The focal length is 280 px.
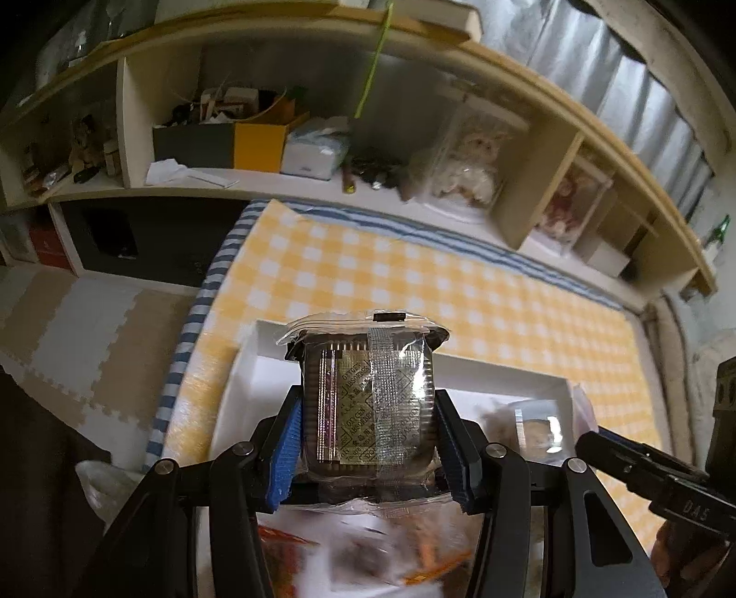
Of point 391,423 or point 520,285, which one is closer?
point 391,423

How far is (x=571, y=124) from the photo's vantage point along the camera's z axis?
0.282 metres

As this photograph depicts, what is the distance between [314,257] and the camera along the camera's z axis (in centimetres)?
31.7

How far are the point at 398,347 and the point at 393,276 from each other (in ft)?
0.769

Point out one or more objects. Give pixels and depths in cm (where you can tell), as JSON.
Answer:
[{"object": "white tray", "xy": [239, 368], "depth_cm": 17.6}, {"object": "clear-wrapped dark biscuit", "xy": [368, 405]}]

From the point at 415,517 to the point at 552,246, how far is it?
0.554m

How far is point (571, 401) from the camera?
249 millimetres

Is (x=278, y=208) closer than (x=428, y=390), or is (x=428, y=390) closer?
(x=428, y=390)

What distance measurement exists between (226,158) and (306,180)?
0.499 ft

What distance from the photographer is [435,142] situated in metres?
0.401

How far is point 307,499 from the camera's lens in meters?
0.096

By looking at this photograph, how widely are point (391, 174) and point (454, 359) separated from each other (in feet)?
1.351

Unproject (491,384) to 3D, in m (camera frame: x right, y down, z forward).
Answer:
(0.113, 0.061, 0.254)

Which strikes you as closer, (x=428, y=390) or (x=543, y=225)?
(x=428, y=390)

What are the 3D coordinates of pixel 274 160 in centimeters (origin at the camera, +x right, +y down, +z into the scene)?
(-15.7, -26.2, 41.4)

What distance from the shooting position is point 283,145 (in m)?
0.398

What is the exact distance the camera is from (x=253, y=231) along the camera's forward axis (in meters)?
0.287

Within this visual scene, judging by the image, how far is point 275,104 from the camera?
38.2 cm
